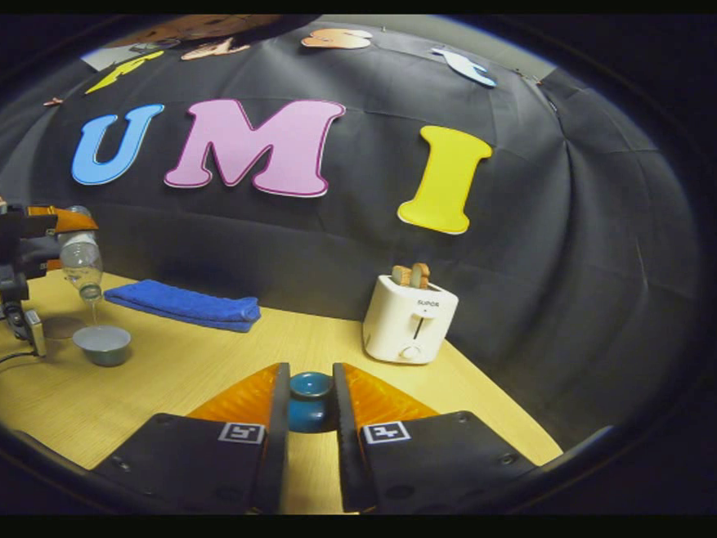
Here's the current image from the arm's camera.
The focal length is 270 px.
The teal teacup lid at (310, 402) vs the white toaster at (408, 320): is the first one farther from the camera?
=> No.
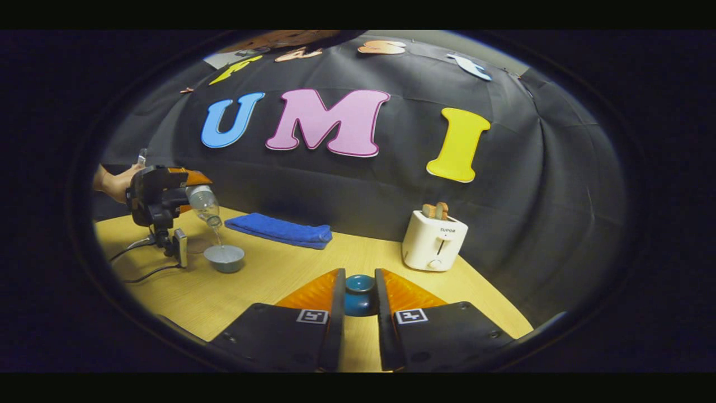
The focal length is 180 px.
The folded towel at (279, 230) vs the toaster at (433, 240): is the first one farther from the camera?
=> Yes.
